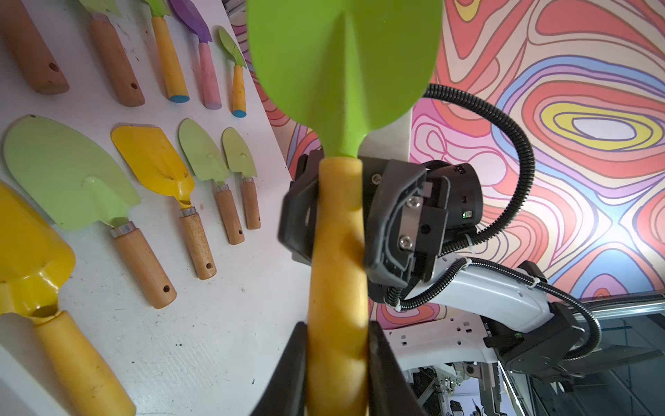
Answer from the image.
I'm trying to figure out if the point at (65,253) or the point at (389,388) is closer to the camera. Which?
The point at (389,388)

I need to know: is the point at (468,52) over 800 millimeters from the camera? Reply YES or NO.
NO

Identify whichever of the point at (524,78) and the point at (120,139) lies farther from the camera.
The point at (524,78)

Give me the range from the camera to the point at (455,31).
495 millimeters

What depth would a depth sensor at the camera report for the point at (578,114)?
495 millimeters

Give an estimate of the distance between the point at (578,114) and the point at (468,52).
266 millimeters

